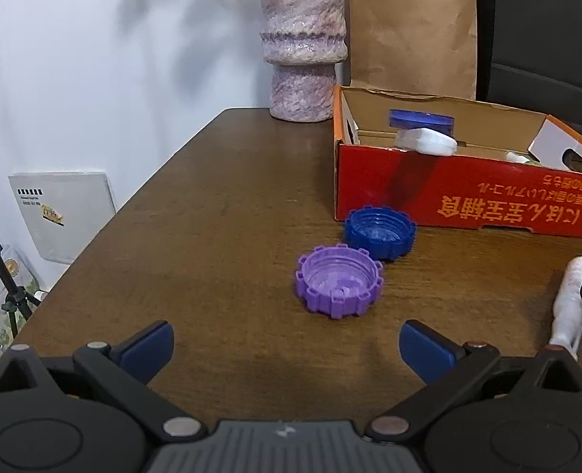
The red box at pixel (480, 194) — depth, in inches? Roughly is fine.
about 10 inches
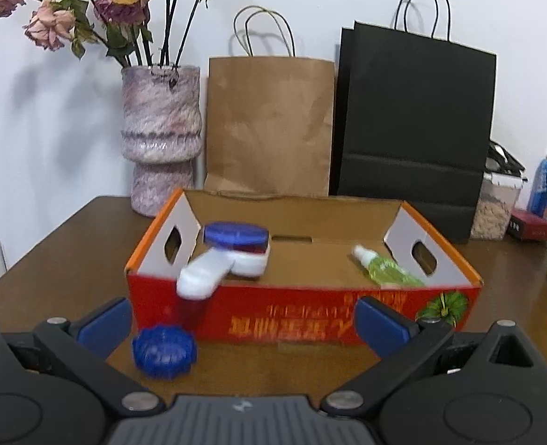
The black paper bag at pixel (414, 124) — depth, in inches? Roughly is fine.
about 19 inches
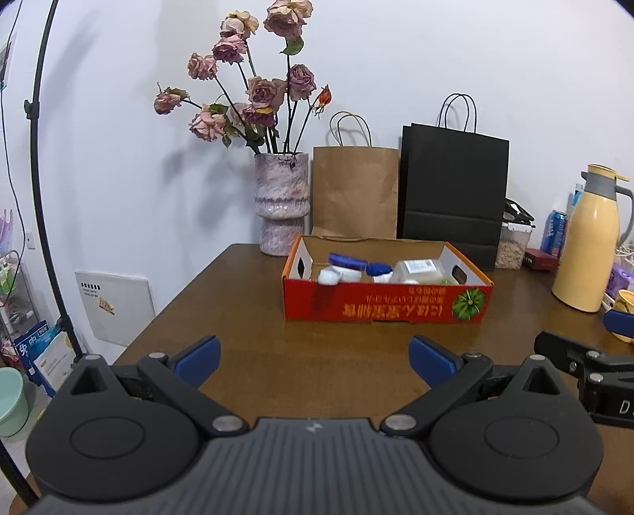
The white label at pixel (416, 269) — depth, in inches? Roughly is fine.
about 19 inches
